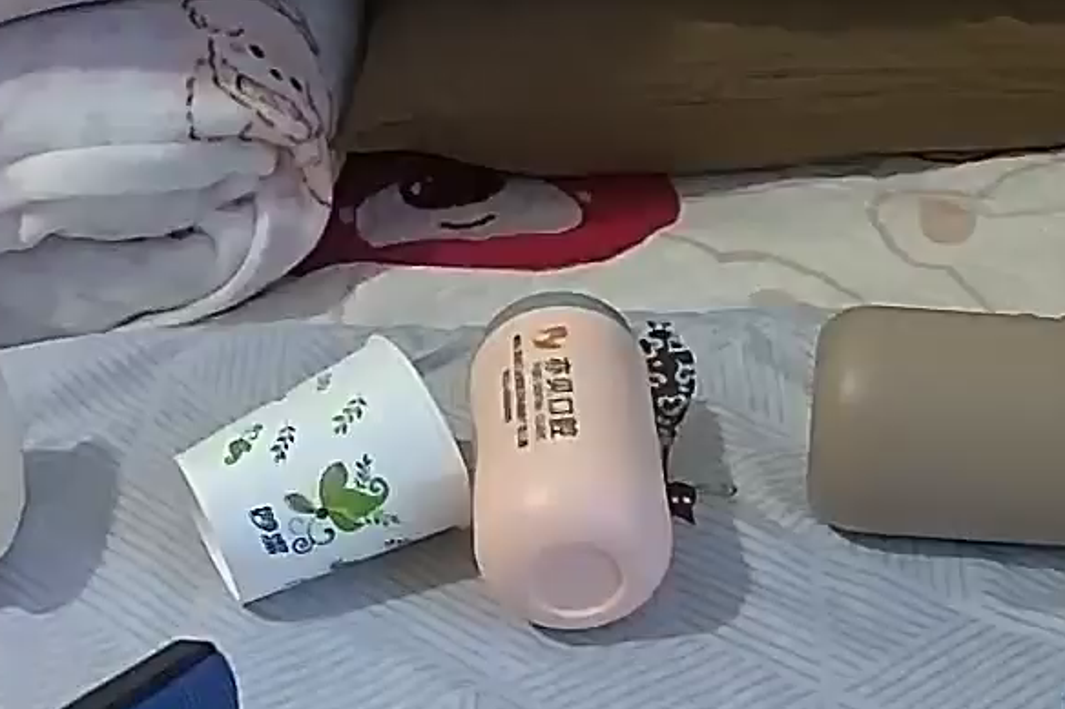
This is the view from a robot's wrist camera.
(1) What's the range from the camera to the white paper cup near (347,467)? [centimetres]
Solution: 41 centimetres from the camera.
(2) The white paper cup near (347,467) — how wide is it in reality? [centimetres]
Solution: Looks like 6 centimetres.
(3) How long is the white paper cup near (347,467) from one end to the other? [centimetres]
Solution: 8 centimetres, roughly.
